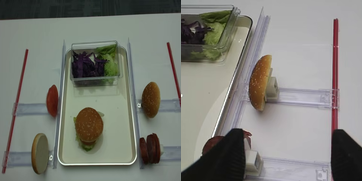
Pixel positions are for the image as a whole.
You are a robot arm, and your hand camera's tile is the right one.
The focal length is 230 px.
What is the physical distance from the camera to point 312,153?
0.354m

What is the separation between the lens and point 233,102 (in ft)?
1.392

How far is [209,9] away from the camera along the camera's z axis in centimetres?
53.7

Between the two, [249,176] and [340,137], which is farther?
[249,176]

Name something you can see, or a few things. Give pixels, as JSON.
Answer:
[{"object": "meat patties", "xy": [211, 143]}]

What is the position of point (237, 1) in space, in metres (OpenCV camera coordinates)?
(-0.090, -0.237, 0.623)

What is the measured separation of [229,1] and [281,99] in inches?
13.90

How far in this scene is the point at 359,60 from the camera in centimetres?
45.2

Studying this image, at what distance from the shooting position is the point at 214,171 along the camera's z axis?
0.082m

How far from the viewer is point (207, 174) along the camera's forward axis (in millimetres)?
80

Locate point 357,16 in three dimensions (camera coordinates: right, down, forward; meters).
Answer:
(0.202, -0.175, 0.534)

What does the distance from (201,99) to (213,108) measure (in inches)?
1.28

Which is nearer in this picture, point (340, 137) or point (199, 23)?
point (340, 137)

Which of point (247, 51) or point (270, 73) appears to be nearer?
point (270, 73)

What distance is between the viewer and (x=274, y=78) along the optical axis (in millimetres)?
393

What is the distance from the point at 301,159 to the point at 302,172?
0.018 metres

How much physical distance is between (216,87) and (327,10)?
0.328 metres

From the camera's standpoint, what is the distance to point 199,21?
551 millimetres
